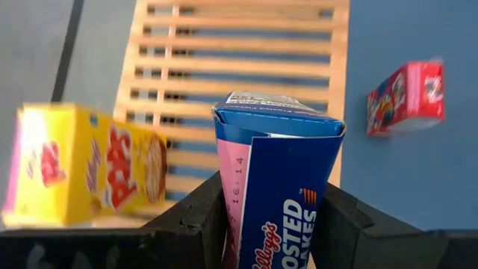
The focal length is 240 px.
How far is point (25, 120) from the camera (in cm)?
13.9
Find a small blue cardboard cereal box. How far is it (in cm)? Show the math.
Position in the image: (278, 196)
Endpoints: (222, 180), (327, 180)
Size in pixels = 327 - 222 = 105 px
Actual size ≈ 3.1 cm
Depth = focal length * actual size / size in pixels = 240 * 3.1 / 105 = 7.1 cm
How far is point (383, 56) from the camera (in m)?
0.41
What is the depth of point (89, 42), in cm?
146.9
